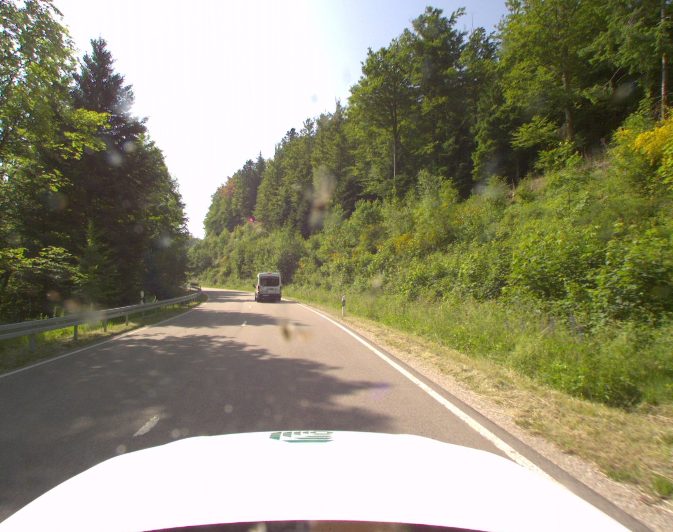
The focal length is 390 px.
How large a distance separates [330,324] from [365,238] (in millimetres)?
24699

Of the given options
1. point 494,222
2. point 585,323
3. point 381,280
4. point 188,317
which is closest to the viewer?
point 585,323

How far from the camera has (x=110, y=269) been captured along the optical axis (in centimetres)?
2247

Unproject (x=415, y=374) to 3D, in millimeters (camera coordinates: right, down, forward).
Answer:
(1263, 1772, 6513)

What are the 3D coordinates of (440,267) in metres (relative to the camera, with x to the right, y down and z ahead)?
(5.42, 0.11, 21.54)

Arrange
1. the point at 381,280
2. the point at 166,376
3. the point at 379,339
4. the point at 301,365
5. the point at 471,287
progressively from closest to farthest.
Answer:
the point at 166,376
the point at 301,365
the point at 379,339
the point at 471,287
the point at 381,280

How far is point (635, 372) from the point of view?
20.9 feet

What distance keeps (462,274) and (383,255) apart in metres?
15.0

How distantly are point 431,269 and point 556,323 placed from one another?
13379 mm

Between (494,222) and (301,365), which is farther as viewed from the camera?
(494,222)

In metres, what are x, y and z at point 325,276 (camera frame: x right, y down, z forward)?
(-1.37, 1.23, 43.71)

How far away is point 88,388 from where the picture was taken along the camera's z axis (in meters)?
5.61

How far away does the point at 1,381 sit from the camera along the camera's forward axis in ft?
19.7

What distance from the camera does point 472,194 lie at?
46.2 m

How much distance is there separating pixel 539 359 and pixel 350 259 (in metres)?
36.2

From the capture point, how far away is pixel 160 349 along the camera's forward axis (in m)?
9.20

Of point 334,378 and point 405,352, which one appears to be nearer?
point 334,378

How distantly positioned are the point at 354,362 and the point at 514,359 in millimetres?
3073

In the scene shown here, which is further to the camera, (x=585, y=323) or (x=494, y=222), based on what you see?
(x=494, y=222)

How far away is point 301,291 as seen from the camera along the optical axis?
138ft

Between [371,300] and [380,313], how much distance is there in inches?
211

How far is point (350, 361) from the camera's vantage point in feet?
25.5

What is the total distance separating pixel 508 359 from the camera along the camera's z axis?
8.18 meters
